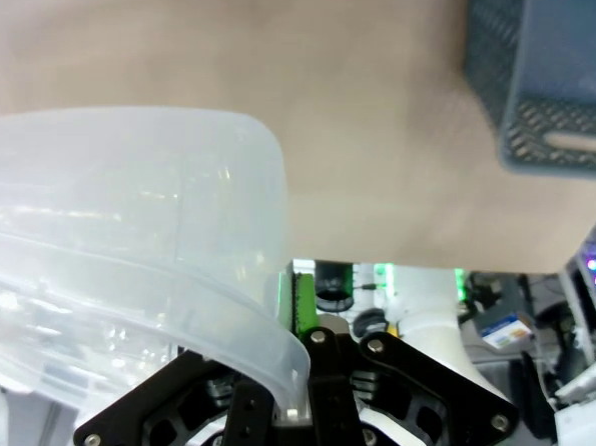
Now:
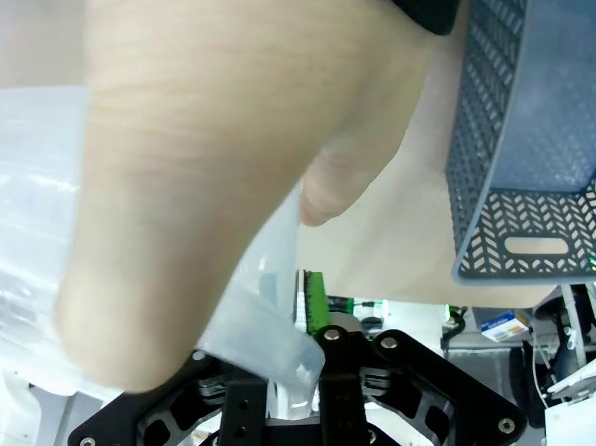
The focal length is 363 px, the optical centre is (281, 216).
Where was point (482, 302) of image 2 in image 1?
[504, 264]
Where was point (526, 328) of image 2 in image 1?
[529, 331]
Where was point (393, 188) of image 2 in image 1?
[405, 91]
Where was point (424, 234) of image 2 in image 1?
[442, 160]
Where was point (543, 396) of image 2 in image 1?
[551, 400]
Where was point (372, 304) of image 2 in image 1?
[374, 287]
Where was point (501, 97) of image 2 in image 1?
out of view
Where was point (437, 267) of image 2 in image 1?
[456, 210]
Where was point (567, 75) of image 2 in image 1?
out of view
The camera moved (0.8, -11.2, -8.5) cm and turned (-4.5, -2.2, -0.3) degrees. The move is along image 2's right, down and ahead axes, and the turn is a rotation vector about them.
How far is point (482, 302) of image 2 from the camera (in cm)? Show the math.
Match in image 1: (504, 264)
Lens distortion: too large to triangulate
Estimated depth ≈ 54.8 cm
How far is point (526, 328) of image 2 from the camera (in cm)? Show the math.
Match in image 1: (529, 331)
Lens distortion: too large to triangulate
Estimated depth ≈ 144.7 cm
